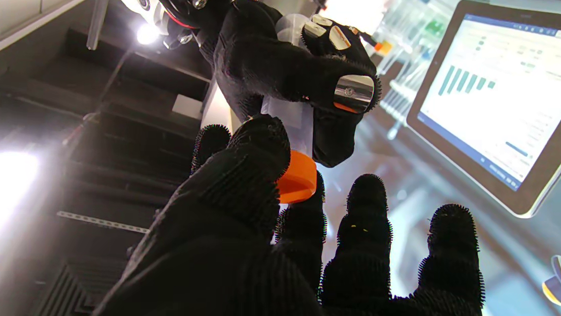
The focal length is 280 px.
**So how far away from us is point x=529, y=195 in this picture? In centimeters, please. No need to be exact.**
The camera is 51 centimeters from point x=529, y=195.

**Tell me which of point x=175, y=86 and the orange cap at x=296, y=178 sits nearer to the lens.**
Should be the orange cap at x=296, y=178.

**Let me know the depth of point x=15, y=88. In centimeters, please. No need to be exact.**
Roughly 310 centimeters.

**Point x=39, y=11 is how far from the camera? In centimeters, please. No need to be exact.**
That's 353 centimeters.

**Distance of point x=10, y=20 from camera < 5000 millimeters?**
Yes.

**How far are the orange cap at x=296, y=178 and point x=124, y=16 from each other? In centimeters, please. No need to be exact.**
Roughly 563 centimeters in a straight line.

